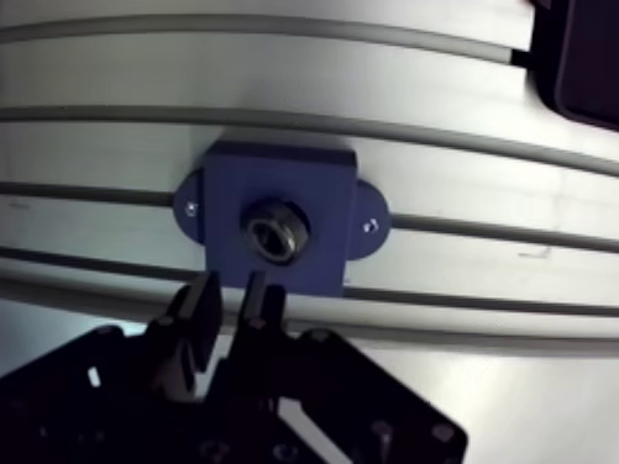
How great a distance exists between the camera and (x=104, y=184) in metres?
0.261

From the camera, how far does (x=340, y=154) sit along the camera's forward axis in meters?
0.237

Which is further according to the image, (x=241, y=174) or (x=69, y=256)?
(x=69, y=256)

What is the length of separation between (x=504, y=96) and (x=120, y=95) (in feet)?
0.673

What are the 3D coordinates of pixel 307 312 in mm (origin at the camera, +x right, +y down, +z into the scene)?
(-2, 50, 292)

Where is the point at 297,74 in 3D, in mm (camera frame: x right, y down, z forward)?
(-6, -79, 229)

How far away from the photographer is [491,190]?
0.815ft

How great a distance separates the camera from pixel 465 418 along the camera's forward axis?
313 millimetres

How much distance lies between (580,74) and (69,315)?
13.60 inches

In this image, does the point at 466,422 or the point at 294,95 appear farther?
the point at 466,422

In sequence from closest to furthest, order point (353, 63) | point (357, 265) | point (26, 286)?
point (353, 63) → point (357, 265) → point (26, 286)

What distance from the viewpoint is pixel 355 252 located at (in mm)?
257

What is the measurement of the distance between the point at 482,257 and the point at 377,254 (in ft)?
0.208

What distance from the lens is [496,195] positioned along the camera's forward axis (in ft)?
0.819

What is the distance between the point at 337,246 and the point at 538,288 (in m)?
0.137

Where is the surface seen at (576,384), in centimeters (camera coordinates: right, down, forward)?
(19.6, 11.2, 29.5)

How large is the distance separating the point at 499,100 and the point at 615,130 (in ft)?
0.220

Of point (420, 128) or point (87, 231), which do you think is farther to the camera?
point (87, 231)

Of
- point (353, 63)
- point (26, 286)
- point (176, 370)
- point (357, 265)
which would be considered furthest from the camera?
point (26, 286)

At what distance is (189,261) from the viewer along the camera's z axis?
0.279 metres

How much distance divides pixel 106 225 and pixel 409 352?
205 millimetres

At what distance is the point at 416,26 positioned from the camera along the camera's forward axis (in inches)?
8.40

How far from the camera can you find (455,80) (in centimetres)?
22.4
